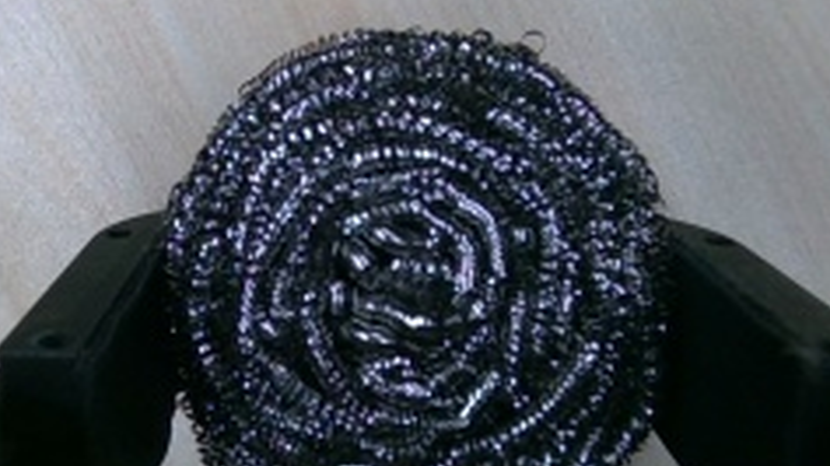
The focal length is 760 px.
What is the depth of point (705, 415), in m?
0.074
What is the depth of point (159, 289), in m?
0.080
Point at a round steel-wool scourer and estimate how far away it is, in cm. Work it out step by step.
Position in the image: (418, 233)
Opposite edges: (169, 287), (660, 287)
Apparent size = 660 - 169 = 491 px
Physical size ~ 4.8 cm
Distance = focal length * physical size / apparent size = 760 * 4.8 / 491 = 7.4 cm
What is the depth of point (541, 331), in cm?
7.0
